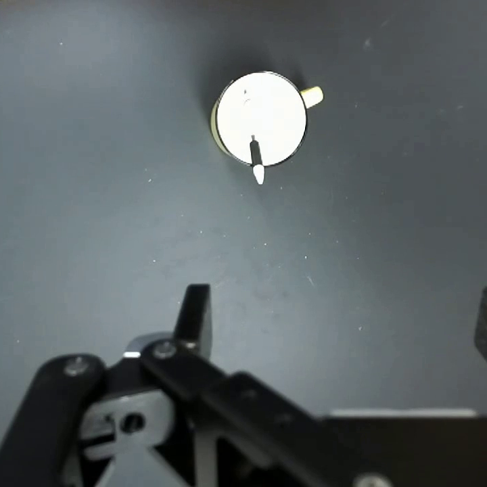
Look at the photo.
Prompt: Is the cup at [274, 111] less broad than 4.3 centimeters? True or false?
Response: false

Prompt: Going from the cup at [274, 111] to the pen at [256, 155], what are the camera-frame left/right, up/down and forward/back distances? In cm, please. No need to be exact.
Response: 2 to the left / 4 down / 0 back

